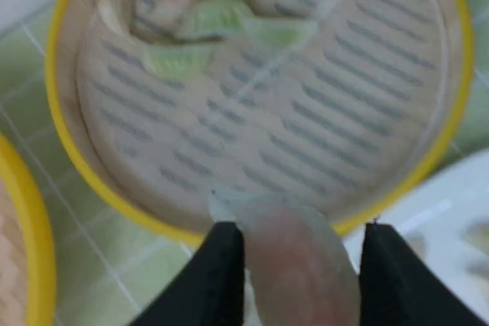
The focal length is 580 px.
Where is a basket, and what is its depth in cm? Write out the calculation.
Location: (335, 138)
Opposite edges: (46, 63), (472, 63)
Size in the image = 472 - 46 = 426 px
Physical size ~ 25.6 cm
Depth = focal length * physical size / size in the image = 580 * 25.6 / 426 = 34.9 cm
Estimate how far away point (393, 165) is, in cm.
37.5
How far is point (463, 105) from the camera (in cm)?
34.2
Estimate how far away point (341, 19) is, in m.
0.40
